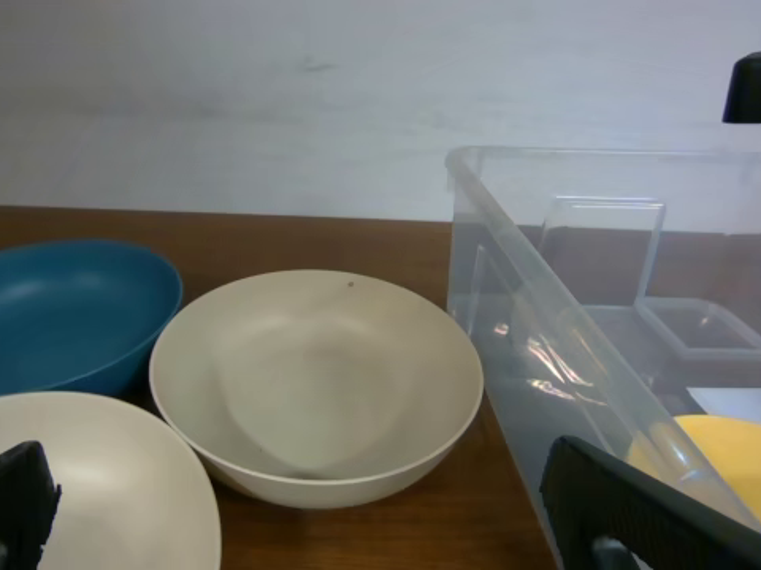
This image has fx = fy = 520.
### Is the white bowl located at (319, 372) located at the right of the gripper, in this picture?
yes

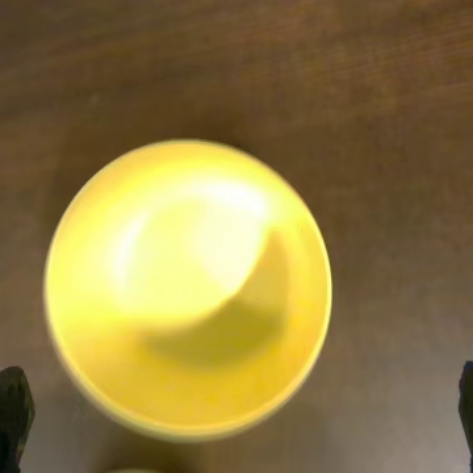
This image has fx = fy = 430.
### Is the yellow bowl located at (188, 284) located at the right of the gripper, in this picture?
no

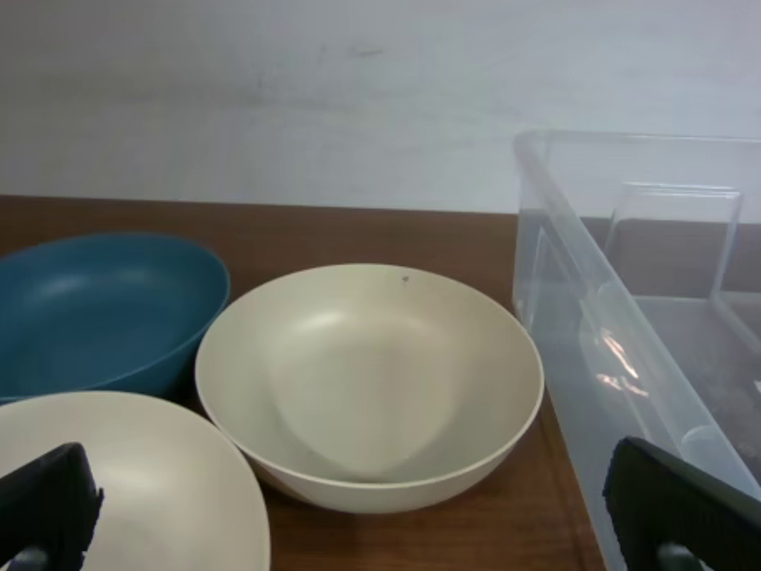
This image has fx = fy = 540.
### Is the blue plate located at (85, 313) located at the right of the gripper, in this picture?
no

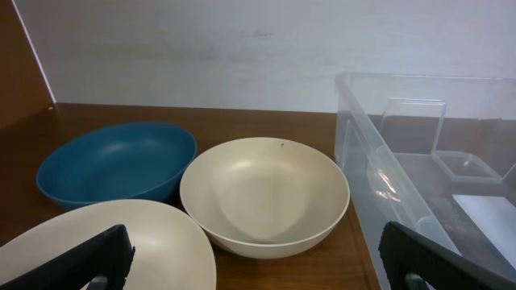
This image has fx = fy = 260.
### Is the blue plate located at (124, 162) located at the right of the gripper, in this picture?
no

